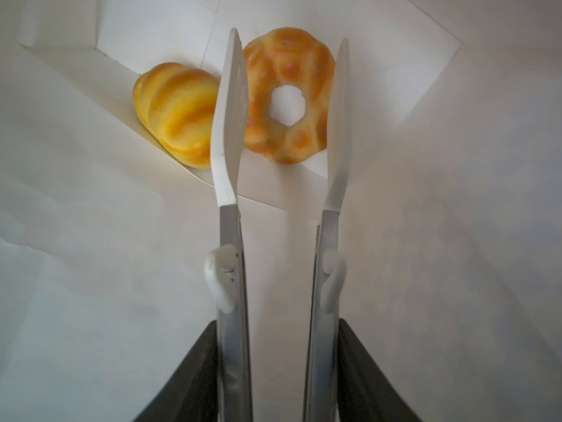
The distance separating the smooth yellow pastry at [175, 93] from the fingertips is seventeen centimetres.
